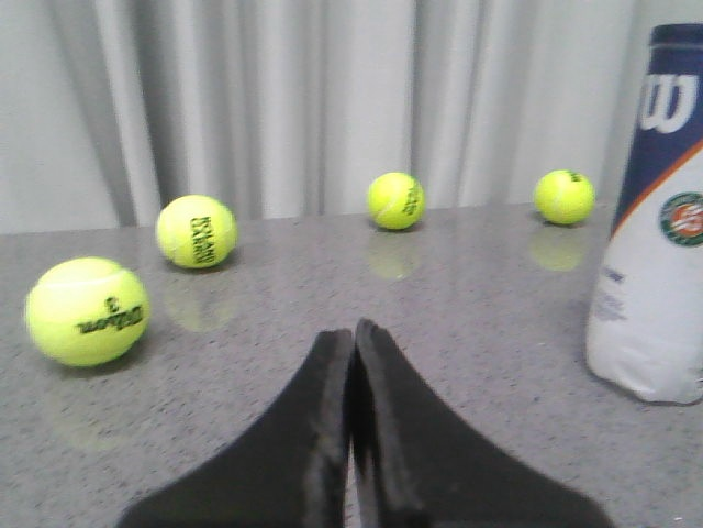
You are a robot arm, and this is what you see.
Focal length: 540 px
At what distance from the camera does pixel (522, 207) appear (metres)? Tell me briefly.
It's about 0.719 metres away.
For this image, determine the depth of pixel (67, 21). Measure in metres. Tell me briefly.
Looks like 0.532 metres.
How far back from the lens is pixel (55, 325) (metres)? Tell me briefly.
0.311 metres, roughly.
Is pixel (506, 397) at less than 0.2 metres from the camera?
No
What's the depth to pixel (542, 316) (metres)? Tell me briefly.
The depth is 0.428 metres.
